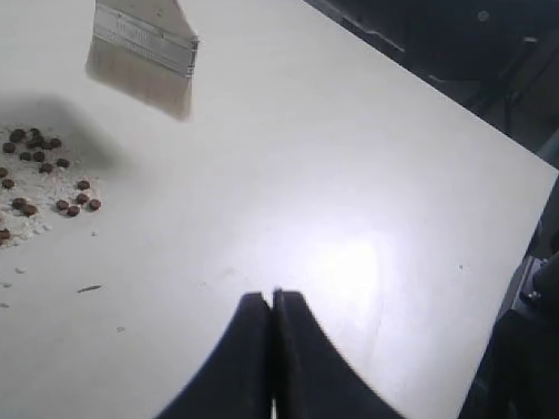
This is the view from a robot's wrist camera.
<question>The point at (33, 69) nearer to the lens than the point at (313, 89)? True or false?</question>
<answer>true</answer>
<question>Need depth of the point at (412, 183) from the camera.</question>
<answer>23.8 inches</answer>
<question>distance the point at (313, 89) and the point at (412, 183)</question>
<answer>7.1 inches</answer>
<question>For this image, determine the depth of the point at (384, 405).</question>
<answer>3.0 inches</answer>
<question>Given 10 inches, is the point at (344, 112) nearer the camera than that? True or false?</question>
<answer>false</answer>
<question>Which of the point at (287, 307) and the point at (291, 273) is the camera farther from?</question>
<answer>the point at (291, 273)</answer>
